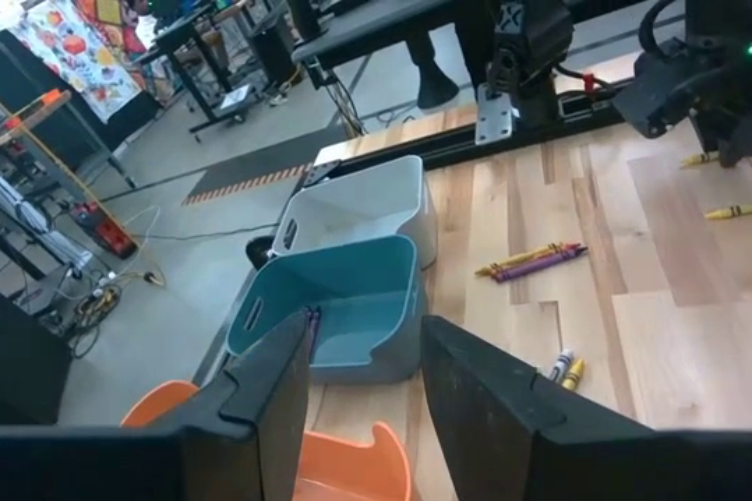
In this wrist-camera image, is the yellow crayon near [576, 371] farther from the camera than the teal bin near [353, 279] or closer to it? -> closer
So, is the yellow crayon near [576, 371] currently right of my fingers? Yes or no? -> yes
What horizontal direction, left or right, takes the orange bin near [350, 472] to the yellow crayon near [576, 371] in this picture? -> right
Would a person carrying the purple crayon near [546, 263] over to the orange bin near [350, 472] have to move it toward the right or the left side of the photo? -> left
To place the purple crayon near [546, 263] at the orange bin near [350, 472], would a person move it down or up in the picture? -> down
